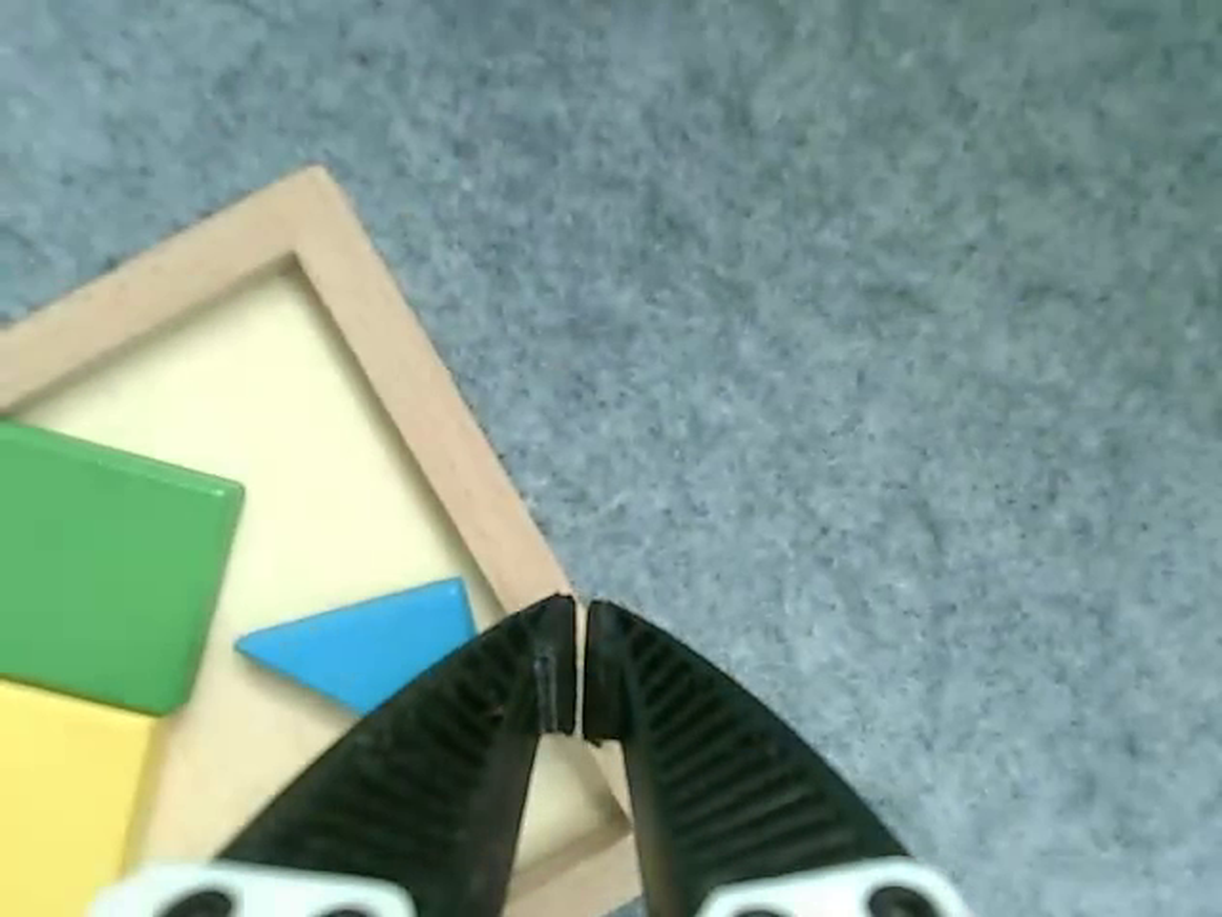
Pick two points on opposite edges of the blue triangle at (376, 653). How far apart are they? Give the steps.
Real size ≈ 2.8 cm
Opposite edges: (289, 678), (475, 626)
Size in pixels = √((475 − 289)² + (678 − 626)²) = 193 px
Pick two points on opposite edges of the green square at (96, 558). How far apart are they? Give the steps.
Real size ≈ 3.5 cm
Opposite edges: (62, 691), (123, 454)
Size in pixels = √((123 − 62)² + (691 − 454)²) = 245 px
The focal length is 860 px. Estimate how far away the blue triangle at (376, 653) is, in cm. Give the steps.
Distance from the camera = focal length × real size / size in pixels = 860 × 2.8 / 193 = 12.5 cm
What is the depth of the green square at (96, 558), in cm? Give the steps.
Distance from the camera = focal length × real size / size in pixels = 860 × 3.5 / 245 = 12.3 cm
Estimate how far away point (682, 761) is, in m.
0.091
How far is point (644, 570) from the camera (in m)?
0.140
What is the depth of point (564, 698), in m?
0.112
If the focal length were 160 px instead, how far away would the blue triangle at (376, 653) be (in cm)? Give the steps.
Distance from the camera = focal length × real size / size in pixels = 160 × 2.8 / 193 = 2.3 cm
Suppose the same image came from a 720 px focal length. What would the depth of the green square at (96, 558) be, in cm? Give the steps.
Distance from the camera = focal length × real size / size in pixels = 720 × 3.5 / 245 = 10.3 cm
